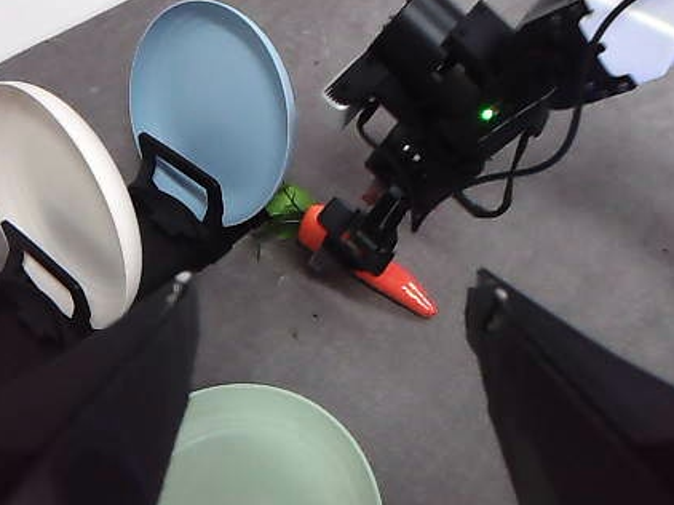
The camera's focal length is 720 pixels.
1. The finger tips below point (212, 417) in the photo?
No.
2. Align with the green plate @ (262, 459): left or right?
I'd say left.
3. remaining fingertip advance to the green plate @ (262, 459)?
The green plate @ (262, 459): 12 in.
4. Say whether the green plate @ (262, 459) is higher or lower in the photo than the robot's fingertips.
The green plate @ (262, 459) is lower in the photo.
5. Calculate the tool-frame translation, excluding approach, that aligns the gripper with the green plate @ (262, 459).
Go 2 in left and 12 in down.
